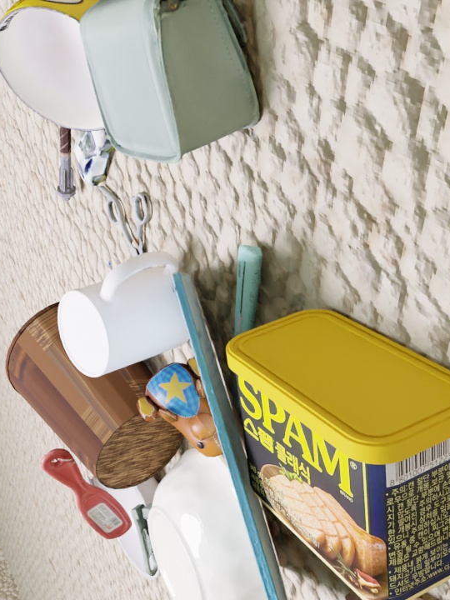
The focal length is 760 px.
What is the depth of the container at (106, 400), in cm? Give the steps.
Edges: (28, 320), (163, 468)
Actual size across the view ≈ 20.4 cm
Size in the image = √((163 - 28)² + (468 - 320)²) = 200 px
Depth = focal length · actual size / size in the image = 760 · 20.4 / 200 = 77.5 cm
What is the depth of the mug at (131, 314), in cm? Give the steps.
Edges: (59, 337), (176, 293)
Actual size across the view ≈ 10.4 cm
Size in the image = √((176 - 59)² + (337 - 293)²) = 125 px
Depth = focal length · actual size / size in the image = 760 · 10.4 / 125 = 63.2 cm
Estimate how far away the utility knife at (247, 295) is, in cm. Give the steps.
Edges: (250, 244), (245, 331)
Actual size across the view ≈ 6.4 cm
Size in the image = √((250 - 245)² + (331 - 244)²) = 87 px
Depth = focal length · actual size / size in the image = 760 · 6.4 / 87 = 55.9 cm
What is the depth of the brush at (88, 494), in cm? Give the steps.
Edges: (45, 454), (124, 534)
Actual size across the view ≈ 11.8 cm
Size in the image = √((124 - 45)² + (534 - 454)²) = 112 px
Depth = focal length · actual size / size in the image = 760 · 11.8 / 112 = 80.1 cm
